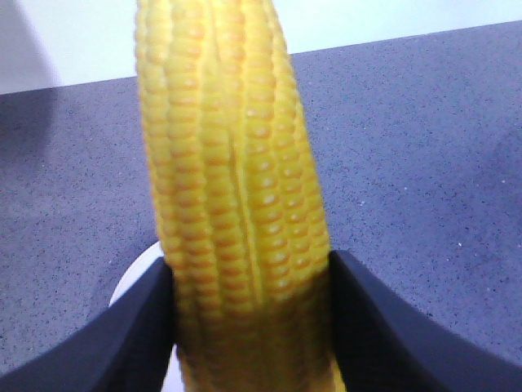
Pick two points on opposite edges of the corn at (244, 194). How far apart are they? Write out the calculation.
Physical span ~ 4.1 cm
Edges: (155, 208), (318, 183)
Apparent span = sqrt((318 - 155)**2 + (208 - 183)**2) = 165 px
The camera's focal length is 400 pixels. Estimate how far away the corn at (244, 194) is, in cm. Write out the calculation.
Depth = focal length * physical span / apparent span = 400 * 4.1 / 165 = 9.9 cm
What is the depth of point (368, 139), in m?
0.495
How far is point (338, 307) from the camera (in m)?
0.087
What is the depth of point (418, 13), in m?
0.604
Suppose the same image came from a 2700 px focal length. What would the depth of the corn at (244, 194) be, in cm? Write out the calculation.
Depth = focal length * physical span / apparent span = 2700 * 4.1 / 165 = 67.1 cm
